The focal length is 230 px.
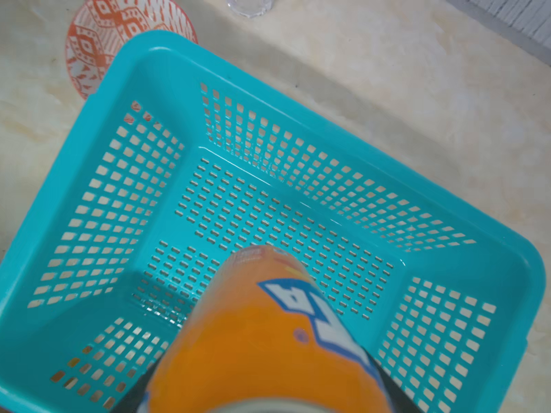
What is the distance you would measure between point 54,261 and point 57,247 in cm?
1.6

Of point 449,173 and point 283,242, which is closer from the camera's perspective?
point 283,242

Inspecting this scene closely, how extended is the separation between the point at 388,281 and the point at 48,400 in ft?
1.043

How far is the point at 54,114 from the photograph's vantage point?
252mm

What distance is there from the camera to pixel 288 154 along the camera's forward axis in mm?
209

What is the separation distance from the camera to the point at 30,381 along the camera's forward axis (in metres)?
0.146

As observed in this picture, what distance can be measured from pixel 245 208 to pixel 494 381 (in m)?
0.246

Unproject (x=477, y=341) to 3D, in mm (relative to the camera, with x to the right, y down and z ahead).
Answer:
(165, 104, 193)

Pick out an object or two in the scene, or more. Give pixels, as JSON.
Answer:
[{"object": "upright orange can", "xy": [261, 339]}]

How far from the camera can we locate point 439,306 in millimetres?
228

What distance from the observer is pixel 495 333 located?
185mm

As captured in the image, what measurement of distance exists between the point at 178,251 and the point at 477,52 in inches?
16.62

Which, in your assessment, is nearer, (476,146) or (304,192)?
(304,192)

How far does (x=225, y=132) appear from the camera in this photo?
0.726 feet

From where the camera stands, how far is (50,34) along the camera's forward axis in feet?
0.840

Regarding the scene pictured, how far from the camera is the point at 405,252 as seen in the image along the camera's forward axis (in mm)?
267

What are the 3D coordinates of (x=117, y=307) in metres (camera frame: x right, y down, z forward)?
(-0.166, 0.099, 0.229)

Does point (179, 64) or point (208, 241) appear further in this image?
point (208, 241)
